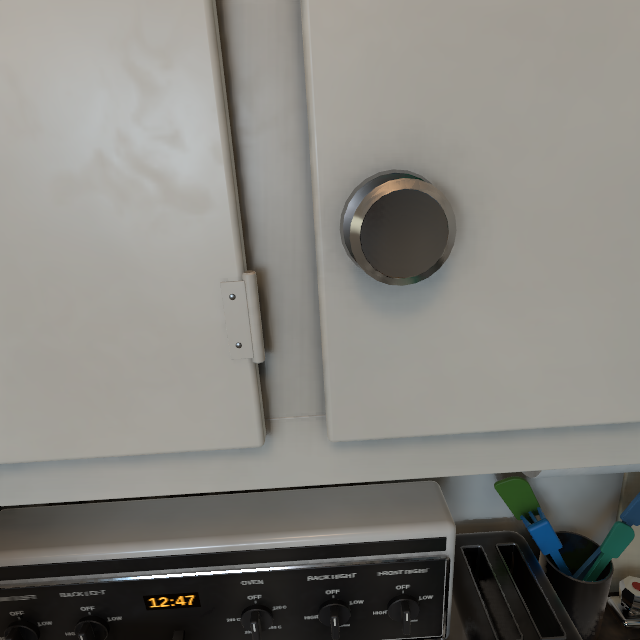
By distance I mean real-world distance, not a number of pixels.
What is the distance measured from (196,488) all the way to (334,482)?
100 millimetres

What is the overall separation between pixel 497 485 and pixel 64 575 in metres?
0.601

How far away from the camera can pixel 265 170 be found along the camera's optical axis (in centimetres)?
25.1

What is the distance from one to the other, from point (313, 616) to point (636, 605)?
0.537 meters

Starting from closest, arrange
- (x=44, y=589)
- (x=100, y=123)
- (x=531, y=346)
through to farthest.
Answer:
(x=100, y=123) < (x=531, y=346) < (x=44, y=589)

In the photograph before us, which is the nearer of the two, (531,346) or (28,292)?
(28,292)

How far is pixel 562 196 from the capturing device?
243 millimetres

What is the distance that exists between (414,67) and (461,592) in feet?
2.198

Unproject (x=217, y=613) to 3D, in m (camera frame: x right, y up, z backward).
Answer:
(-0.133, -0.381, -0.584)

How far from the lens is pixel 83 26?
210mm

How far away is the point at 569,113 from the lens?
229mm

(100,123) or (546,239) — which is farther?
(546,239)

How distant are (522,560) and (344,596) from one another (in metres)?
0.284

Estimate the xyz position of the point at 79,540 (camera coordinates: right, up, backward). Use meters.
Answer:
(-0.301, -0.276, -0.564)

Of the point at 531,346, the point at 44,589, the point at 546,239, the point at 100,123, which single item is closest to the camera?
the point at 100,123

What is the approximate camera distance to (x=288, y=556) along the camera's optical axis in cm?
55.6

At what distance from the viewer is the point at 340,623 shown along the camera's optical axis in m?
0.584

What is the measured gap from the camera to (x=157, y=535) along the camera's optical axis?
56.4 cm

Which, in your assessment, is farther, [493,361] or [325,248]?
[493,361]

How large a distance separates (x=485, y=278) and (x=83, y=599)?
62.8 cm

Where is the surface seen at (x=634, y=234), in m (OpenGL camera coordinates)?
(0.175, 0.048, -0.251)

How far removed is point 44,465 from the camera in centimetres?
31.4

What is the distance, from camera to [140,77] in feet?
0.714
